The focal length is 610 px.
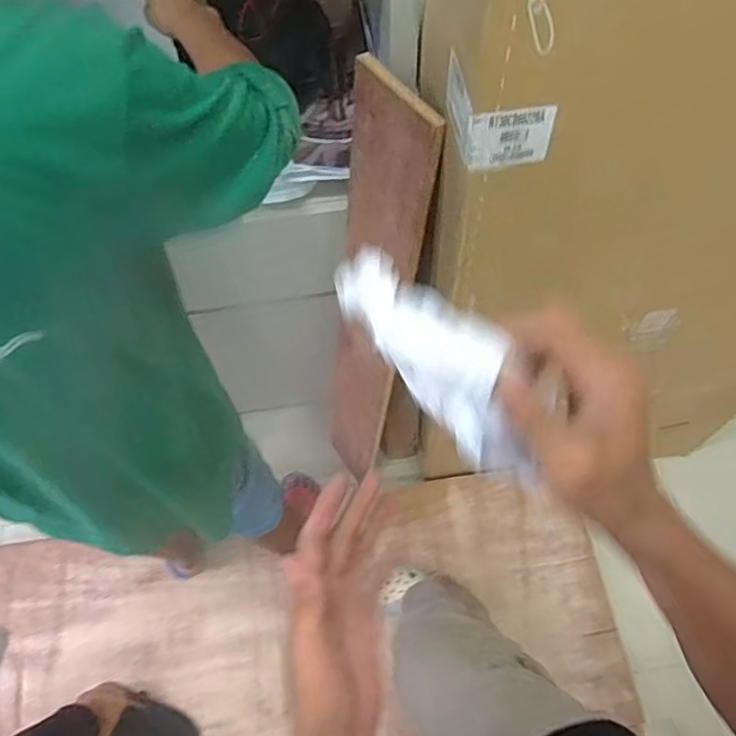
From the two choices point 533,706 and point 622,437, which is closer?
point 622,437

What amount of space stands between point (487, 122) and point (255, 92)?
0.739 ft

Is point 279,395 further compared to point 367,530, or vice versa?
point 279,395

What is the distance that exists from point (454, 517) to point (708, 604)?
47.19 inches

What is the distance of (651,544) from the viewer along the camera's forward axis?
1.179 feet

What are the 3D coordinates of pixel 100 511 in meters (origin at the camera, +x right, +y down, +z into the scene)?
(-0.303, 0.163, 0.688)

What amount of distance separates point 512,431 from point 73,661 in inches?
58.63

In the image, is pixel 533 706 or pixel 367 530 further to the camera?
pixel 533 706

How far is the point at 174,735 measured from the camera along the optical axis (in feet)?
4.363

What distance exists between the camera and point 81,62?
0.369 metres

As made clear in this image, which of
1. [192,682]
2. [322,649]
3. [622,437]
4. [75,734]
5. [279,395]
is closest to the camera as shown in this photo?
[622,437]

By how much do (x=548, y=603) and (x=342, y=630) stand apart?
119.9 cm

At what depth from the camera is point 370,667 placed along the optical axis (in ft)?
1.561

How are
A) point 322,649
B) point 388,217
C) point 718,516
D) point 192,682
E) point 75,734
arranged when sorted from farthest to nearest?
point 718,516 → point 192,682 → point 75,734 → point 388,217 → point 322,649

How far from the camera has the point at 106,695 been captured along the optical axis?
1.349m

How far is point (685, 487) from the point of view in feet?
6.858

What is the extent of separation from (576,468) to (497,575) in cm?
129.7

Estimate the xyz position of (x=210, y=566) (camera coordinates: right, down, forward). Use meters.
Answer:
(-0.394, 0.496, 1.522)

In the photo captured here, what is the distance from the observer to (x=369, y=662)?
477mm

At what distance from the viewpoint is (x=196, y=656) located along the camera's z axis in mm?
1433

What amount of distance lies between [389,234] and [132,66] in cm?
56.2

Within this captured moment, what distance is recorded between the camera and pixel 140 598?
4.854ft

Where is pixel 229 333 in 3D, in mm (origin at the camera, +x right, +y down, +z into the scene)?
(-384, -96, 1681)
